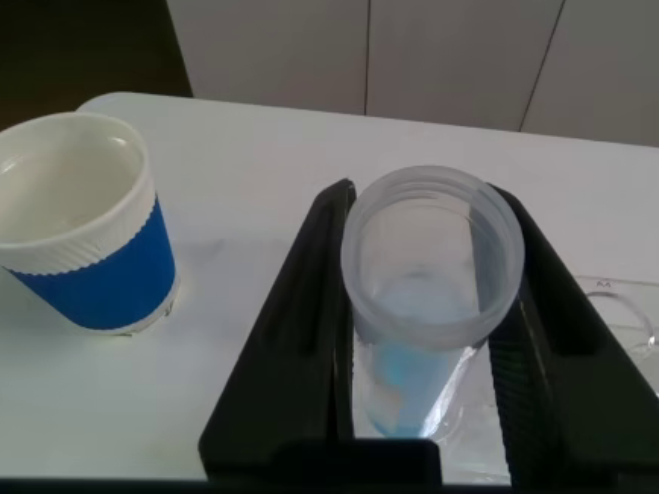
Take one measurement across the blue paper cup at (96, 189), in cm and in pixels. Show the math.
True size ≈ 7.5 cm
Edges: (27, 284), (137, 135)
Apparent size = √((137 − 27)² + (284 − 135)²) = 185 px
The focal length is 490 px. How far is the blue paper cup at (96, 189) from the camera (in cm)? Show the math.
Depth = focal length × true size ÷ apparent size = 490 × 7.5 ÷ 185 = 19.9 cm
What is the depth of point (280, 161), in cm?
33.1
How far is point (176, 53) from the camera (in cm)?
177.3
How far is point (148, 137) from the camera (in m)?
0.346
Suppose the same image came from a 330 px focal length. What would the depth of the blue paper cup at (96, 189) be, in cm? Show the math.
Depth = focal length × true size ÷ apparent size = 330 × 7.5 ÷ 185 = 13.4 cm
